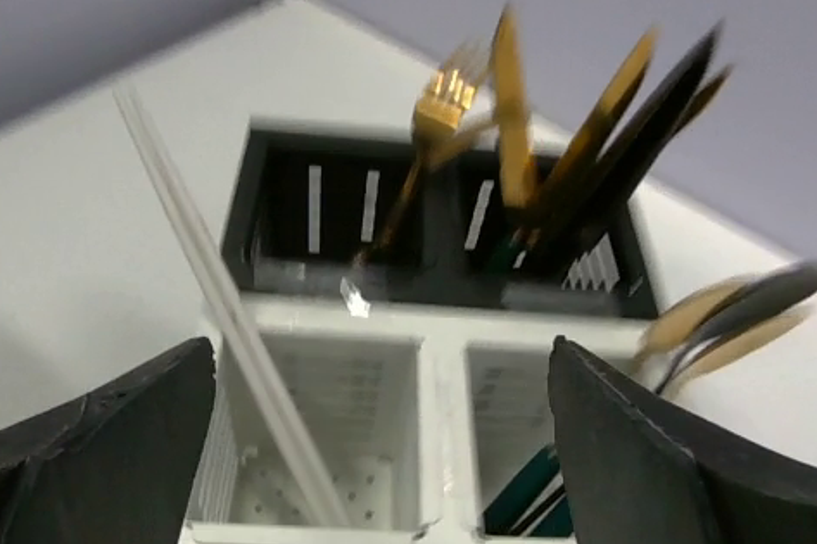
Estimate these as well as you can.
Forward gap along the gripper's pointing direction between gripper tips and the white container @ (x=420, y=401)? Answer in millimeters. 41 millimeters
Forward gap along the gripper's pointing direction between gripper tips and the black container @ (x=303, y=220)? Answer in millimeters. 176 millimeters
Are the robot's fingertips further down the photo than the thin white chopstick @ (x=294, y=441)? no
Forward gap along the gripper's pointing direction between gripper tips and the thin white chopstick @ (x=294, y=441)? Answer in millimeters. 35 millimeters
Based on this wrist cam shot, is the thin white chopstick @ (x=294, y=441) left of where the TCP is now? yes
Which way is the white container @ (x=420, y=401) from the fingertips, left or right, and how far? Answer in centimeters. right by 1.1 centimeters
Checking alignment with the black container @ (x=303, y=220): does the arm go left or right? left
